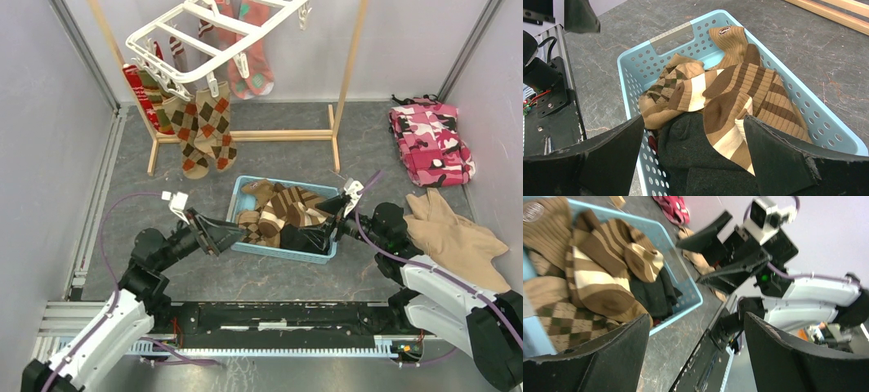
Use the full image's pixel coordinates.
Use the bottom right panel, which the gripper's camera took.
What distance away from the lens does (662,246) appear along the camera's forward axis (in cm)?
40.5

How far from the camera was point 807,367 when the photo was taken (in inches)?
2.46

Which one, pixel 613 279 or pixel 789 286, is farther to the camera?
pixel 789 286

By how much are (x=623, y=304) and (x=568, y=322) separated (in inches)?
2.83

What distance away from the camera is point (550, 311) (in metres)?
0.22

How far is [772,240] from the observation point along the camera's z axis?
358 mm

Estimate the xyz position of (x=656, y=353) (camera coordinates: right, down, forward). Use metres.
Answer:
(-0.080, 0.112, 0.337)

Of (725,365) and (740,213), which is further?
(740,213)

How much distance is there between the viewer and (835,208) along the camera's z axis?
2.042ft

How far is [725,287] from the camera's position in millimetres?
318

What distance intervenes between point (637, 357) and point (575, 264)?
200 millimetres

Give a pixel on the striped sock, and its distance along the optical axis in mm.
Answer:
(592, 277), 247 mm

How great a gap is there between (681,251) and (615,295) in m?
0.39

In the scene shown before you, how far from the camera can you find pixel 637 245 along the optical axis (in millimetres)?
315

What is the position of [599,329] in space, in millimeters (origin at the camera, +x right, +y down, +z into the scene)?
(-135, 48, 238)

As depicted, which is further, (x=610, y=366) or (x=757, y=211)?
(x=757, y=211)

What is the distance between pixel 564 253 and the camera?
25.4 centimetres

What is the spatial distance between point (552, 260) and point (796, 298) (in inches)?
19.72
